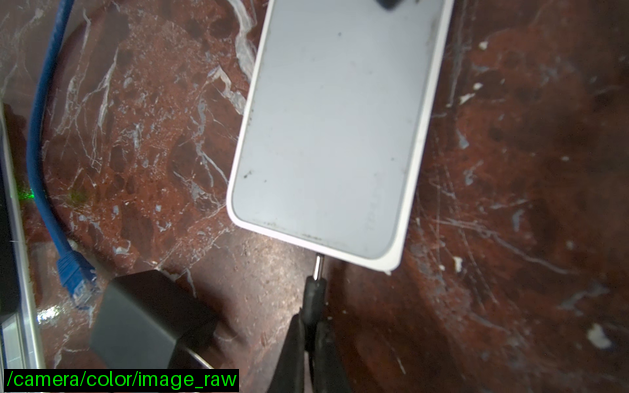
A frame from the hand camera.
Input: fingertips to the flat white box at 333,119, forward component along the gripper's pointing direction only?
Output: 2.2 centimetres
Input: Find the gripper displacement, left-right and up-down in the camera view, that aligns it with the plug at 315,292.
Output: right: 0.4 centimetres and up: 1.9 centimetres
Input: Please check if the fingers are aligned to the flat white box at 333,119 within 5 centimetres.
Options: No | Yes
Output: No
